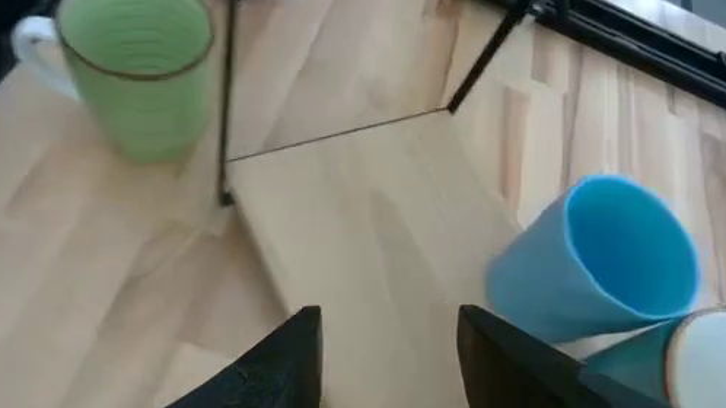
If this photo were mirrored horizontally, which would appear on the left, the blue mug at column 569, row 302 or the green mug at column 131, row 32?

The blue mug.

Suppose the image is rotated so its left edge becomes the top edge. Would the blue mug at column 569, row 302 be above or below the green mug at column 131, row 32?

Below.

